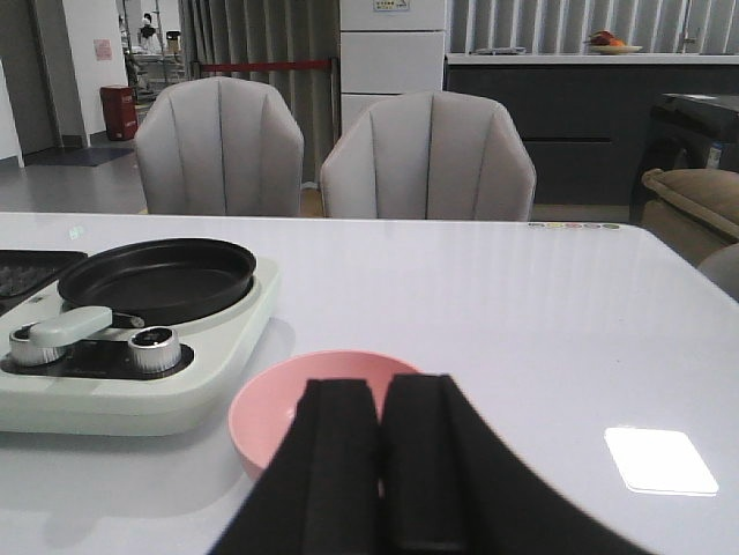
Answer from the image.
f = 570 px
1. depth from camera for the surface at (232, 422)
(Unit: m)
~0.330m.
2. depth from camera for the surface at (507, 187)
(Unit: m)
~1.239m.
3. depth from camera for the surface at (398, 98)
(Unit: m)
~1.361m.
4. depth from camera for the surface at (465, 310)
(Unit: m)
~0.609m.
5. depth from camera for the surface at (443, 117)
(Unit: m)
~1.344m.
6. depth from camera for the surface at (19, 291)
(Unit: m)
~0.519m.
